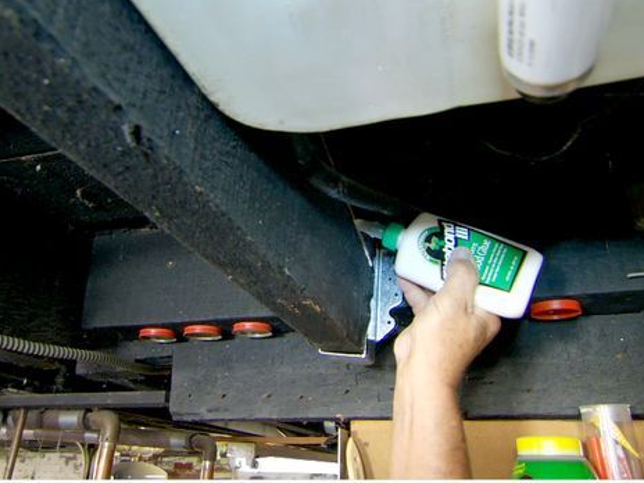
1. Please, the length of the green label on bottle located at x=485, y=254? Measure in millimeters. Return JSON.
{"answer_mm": 86}
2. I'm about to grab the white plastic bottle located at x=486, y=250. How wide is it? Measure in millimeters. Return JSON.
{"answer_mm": 70}
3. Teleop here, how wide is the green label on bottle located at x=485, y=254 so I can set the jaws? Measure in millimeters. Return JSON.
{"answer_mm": 61}
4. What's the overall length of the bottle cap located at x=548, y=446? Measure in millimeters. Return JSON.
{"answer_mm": 59}
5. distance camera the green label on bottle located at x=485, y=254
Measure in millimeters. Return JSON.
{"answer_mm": 593}
